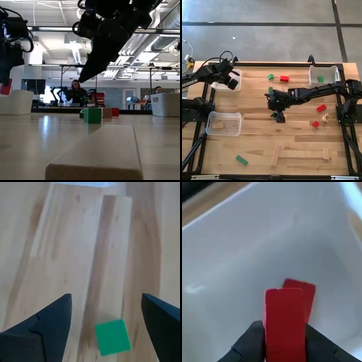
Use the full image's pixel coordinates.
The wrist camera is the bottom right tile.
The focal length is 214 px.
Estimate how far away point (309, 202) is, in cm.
18.2
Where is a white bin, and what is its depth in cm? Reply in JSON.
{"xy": [207, 261], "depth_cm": 20.5}
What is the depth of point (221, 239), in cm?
18.1
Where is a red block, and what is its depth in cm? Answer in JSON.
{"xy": [284, 317], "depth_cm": 8.3}
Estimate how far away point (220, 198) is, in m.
0.224
